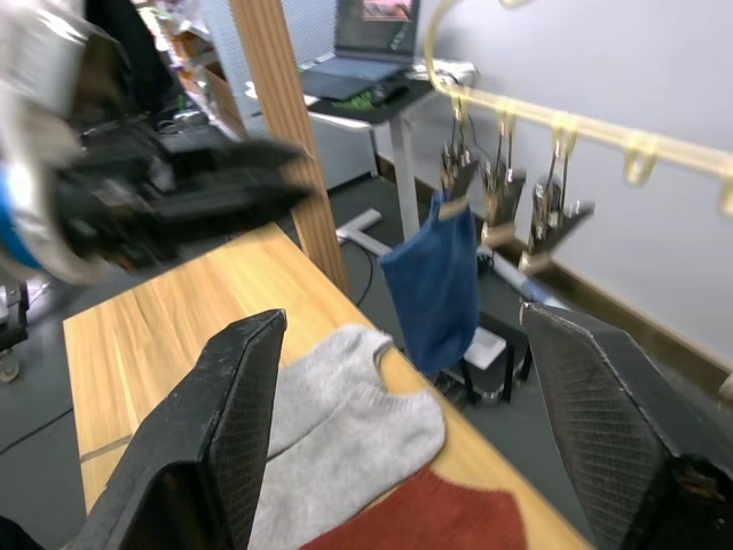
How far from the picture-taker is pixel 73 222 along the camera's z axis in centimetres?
19.1

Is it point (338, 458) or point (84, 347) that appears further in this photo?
point (84, 347)

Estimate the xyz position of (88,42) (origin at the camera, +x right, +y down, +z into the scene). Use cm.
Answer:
(-11.4, -9.4, 18.2)

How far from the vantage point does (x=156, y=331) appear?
50.7cm

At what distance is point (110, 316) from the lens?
21.36 inches

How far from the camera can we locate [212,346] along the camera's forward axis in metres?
0.082

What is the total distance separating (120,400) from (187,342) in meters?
0.084

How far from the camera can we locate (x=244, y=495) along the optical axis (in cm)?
7.3

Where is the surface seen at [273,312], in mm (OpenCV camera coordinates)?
(-21, 9, 101)

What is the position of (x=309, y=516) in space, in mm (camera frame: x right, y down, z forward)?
(-42, 181, 328)

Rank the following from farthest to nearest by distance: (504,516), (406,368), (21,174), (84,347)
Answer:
(84,347) > (406,368) > (504,516) > (21,174)

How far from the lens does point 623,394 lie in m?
0.066

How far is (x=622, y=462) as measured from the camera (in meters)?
0.066

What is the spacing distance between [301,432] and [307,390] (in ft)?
0.132

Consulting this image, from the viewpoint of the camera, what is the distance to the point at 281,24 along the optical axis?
1.464ft

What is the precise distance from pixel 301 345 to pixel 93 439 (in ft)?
0.683

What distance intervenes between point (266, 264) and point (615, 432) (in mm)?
533

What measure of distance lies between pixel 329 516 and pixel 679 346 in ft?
3.353

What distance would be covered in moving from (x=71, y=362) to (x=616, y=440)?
1.853 ft

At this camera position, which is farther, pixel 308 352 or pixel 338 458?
pixel 308 352

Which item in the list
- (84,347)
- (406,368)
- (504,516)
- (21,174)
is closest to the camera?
(21,174)

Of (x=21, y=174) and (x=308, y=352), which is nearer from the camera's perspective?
(x=21, y=174)

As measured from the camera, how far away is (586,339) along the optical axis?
0.079m
